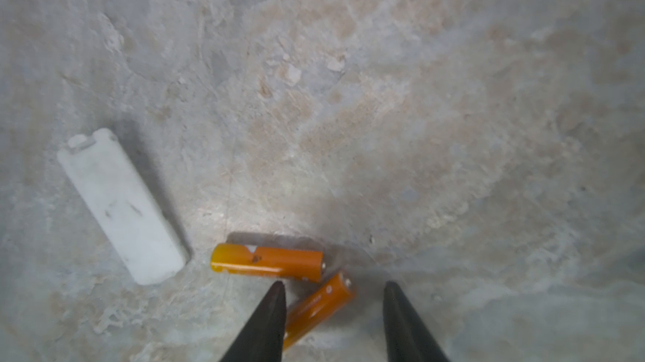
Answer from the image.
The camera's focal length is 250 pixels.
the orange battery @ (241,259) left/right of gripper: Left
the orange battery @ (241,259) depth: 95 millimetres
Wrist image vertical direction from the tool axis for the orange battery @ (241,259): Up
